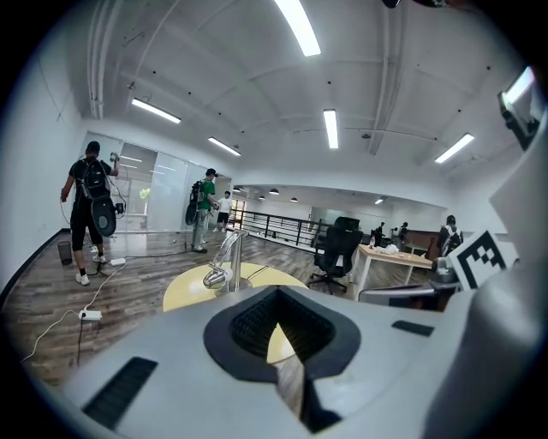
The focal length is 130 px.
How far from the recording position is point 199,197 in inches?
91.90

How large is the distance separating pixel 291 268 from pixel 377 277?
210.1 centimetres

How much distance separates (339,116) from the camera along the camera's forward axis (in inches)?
96.00

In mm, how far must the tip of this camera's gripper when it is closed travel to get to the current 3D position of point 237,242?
366

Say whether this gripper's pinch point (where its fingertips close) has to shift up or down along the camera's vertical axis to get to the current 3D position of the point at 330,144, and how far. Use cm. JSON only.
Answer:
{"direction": "up", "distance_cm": 177.5}

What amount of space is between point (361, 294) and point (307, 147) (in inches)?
188.38

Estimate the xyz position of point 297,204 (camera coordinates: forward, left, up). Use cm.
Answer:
(541.0, -94.3, 68.6)

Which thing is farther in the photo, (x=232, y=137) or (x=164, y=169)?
(x=232, y=137)

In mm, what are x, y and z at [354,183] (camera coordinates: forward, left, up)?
(3414, -2334, 1117)

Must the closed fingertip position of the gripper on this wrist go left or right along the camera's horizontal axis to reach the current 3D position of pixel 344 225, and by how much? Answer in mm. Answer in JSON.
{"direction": "right", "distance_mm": 884}

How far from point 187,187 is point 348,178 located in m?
5.166

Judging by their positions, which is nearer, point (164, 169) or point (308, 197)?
point (164, 169)

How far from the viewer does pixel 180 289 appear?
38.9cm

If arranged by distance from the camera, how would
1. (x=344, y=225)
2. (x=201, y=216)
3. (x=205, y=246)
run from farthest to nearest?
(x=205, y=246), (x=201, y=216), (x=344, y=225)

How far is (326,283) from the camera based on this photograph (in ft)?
6.399

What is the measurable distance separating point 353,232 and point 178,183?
4783 millimetres

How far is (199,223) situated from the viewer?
2451mm

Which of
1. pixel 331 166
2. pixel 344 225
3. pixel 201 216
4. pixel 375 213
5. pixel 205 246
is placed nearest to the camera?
pixel 344 225

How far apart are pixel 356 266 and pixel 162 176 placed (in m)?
5.470

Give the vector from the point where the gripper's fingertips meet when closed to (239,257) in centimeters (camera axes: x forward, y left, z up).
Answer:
(33.9, 13.8, -8.1)

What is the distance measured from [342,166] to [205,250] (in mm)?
4363

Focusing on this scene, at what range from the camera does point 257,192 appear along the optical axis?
605.3 cm

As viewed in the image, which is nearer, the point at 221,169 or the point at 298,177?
the point at 298,177

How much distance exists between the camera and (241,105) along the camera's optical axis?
273.9 centimetres

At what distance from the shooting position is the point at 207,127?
349.7cm

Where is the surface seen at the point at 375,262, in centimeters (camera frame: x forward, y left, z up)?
(360.0, -336.5, -141.9)

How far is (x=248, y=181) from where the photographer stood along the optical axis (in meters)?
5.104
